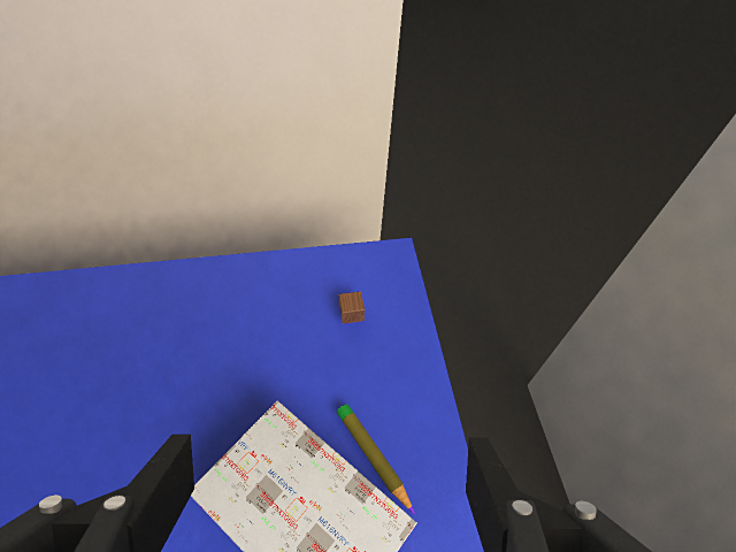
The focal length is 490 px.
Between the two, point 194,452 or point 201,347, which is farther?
point 201,347

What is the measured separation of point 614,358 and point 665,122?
1364mm

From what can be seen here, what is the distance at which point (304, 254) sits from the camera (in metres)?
0.593

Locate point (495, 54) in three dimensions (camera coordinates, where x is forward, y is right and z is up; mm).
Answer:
(1992, 516, 900)

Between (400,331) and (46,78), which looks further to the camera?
(46,78)

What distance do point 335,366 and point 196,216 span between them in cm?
44.2

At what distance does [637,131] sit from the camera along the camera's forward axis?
5.701ft

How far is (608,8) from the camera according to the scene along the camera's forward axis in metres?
2.260

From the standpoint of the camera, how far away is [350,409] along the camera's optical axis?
18.53 inches

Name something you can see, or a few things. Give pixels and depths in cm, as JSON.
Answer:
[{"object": "marker", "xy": [374, 454], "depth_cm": 44.6}, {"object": "cube", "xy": [351, 307], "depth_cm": 52.3}, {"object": "box", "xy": [297, 495], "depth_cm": 38.3}]

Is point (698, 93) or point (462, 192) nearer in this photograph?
point (462, 192)

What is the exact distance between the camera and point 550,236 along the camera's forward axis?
1.434m

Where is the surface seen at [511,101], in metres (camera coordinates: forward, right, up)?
(1.810, 0.529, 0.643)

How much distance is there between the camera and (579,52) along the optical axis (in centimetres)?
202.9

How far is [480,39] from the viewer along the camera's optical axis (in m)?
2.055

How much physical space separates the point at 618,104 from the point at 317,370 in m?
1.808

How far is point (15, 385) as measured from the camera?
484mm

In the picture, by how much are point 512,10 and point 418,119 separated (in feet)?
3.058
